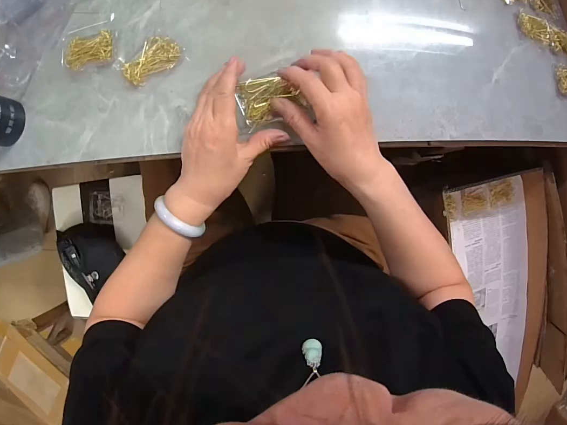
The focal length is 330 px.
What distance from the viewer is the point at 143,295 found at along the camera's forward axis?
1.065 feet

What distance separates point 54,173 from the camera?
39.67 inches

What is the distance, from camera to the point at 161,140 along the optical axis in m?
0.35

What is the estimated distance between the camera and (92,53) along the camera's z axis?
0.33m

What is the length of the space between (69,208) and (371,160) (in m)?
0.64

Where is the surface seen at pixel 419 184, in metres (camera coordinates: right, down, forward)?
(0.329, -0.059, 0.745)

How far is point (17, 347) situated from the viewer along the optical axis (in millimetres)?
628

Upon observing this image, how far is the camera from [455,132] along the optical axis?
0.37 metres

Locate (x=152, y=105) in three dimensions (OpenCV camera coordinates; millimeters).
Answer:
(-149, -125, 351)

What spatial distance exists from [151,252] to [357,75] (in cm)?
28.2

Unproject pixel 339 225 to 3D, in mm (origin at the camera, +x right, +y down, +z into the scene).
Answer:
(87, 21, 508)

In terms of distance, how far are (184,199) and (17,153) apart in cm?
27.1

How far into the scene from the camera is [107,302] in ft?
1.07

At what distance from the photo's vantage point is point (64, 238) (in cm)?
58.5

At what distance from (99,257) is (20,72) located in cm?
37.7

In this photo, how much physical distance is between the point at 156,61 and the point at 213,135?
0.13 metres

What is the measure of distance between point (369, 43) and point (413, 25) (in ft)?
0.25

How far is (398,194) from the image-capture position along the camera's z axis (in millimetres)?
338
